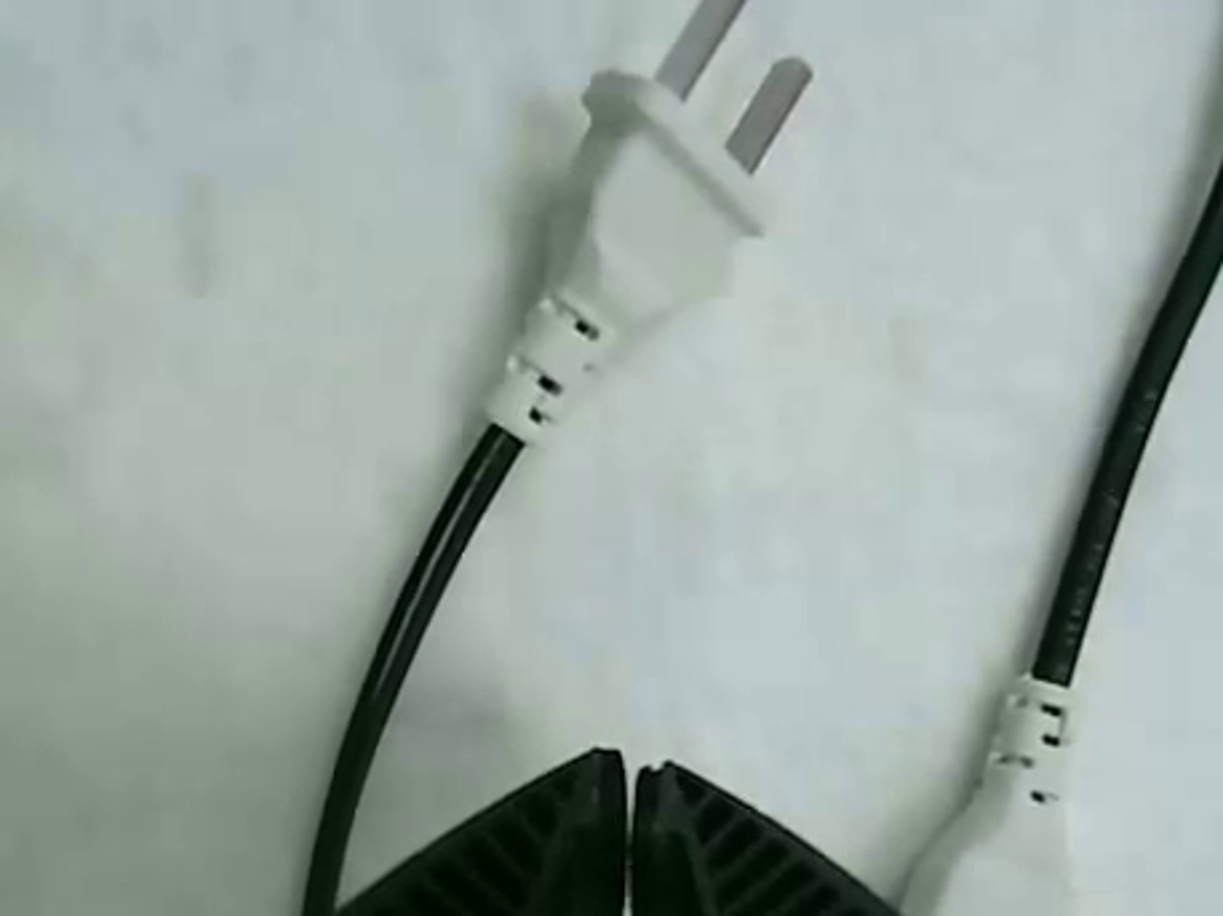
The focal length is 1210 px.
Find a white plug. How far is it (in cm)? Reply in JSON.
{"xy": [660, 201], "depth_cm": 13.6}
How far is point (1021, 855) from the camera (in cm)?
15.2
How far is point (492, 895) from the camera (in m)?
0.10
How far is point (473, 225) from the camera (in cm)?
15.0
